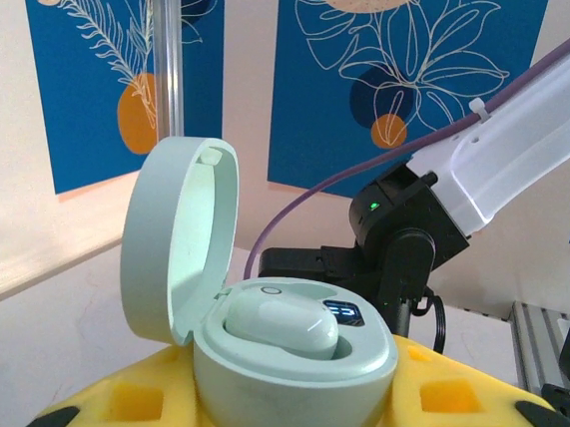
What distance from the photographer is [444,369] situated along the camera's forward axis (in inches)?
2.96

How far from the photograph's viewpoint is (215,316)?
8.3 cm

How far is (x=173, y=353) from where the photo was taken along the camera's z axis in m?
0.08

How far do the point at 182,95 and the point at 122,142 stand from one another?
16.6 cm

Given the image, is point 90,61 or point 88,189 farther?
point 88,189

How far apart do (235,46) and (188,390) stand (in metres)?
0.77

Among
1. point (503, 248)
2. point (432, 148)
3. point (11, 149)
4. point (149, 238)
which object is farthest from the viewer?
point (503, 248)

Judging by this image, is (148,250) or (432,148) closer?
(148,250)

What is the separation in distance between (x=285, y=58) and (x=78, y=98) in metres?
0.36

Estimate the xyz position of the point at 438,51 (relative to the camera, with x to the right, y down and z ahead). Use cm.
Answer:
(24.4, -25.7, 61.8)

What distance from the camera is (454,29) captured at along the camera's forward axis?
0.60 meters

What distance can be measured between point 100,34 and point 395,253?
2.157ft

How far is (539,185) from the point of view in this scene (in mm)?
611

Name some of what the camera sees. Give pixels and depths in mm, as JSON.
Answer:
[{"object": "mint case", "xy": [289, 392], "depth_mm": 65}]

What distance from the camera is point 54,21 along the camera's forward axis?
1.948 feet

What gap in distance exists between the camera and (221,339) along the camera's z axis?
0.07 m

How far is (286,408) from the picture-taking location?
6.6 cm

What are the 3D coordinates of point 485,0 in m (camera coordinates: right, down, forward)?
(0.297, -0.315, 0.573)
